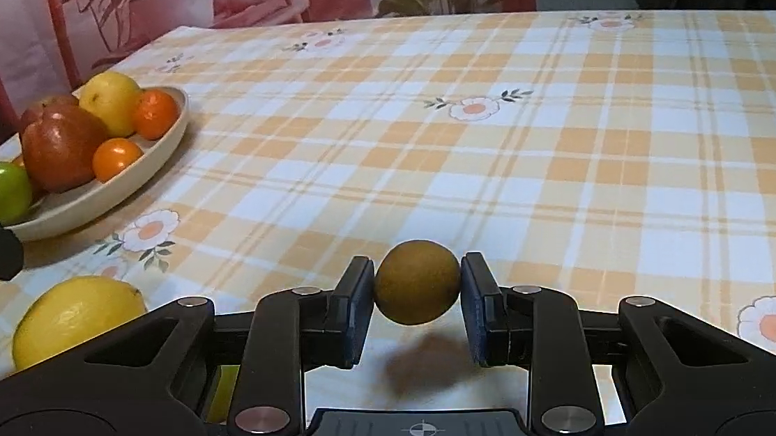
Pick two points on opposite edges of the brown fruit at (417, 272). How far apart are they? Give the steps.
Physical size ~ 2.4 cm
Edge pixels: (417, 240), (417, 324)
Size in the image = 324 - 240 = 84 px
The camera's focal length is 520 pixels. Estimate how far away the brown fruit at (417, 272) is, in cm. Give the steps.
Distance from the camera = focal length * physical size / size in the image = 520 * 2.4 / 84 = 14.9 cm
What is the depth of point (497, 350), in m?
0.100
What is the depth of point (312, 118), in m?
0.360
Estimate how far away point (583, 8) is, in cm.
155.9
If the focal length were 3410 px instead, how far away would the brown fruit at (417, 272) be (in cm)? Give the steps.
Distance from the camera = focal length * physical size / size in the image = 3410 * 2.4 / 84 = 97.4 cm
